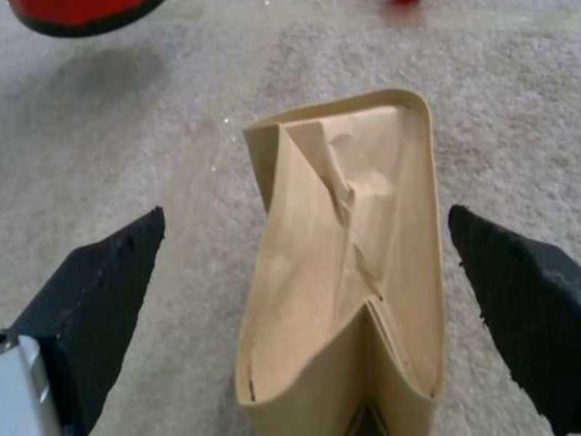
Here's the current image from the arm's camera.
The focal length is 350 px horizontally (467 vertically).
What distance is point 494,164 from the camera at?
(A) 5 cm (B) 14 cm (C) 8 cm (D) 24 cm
(D) 24 cm

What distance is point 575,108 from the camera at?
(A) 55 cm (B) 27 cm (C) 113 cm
(B) 27 cm

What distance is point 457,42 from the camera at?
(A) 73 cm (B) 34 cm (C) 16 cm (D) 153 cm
(B) 34 cm

